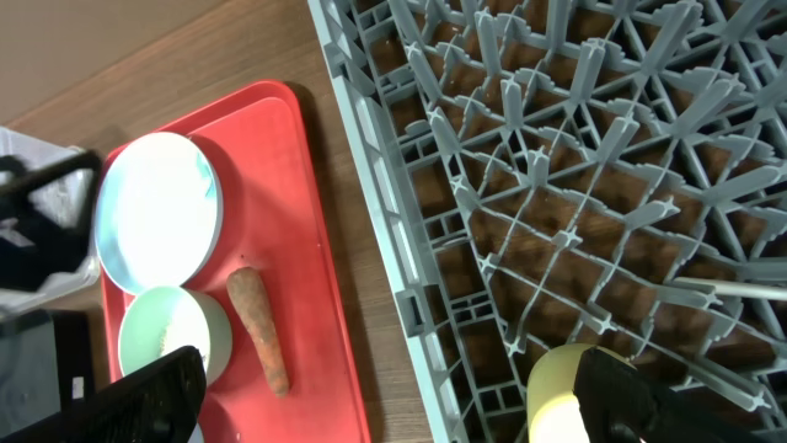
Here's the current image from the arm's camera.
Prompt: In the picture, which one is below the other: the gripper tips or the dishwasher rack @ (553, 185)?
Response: The gripper tips.

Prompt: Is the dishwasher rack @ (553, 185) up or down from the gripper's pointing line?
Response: Down.

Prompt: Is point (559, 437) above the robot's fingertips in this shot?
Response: No.

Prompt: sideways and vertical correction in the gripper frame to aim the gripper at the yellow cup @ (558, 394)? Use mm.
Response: 86 millimeters to the right, then 93 millimeters down.

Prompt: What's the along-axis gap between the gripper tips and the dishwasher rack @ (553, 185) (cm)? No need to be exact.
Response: 23 centimeters.

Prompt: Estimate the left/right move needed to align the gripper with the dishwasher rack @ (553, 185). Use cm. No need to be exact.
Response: 13 centimeters to the right.

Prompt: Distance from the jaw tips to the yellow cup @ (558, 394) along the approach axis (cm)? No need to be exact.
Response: 8 centimeters.

